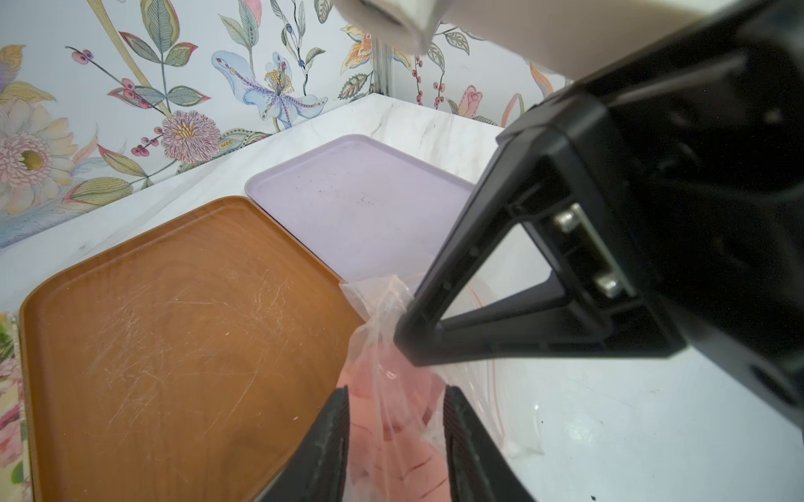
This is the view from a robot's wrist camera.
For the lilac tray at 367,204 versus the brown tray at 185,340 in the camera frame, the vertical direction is up.
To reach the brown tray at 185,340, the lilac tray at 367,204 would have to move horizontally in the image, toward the left.
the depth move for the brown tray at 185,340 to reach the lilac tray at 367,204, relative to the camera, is farther
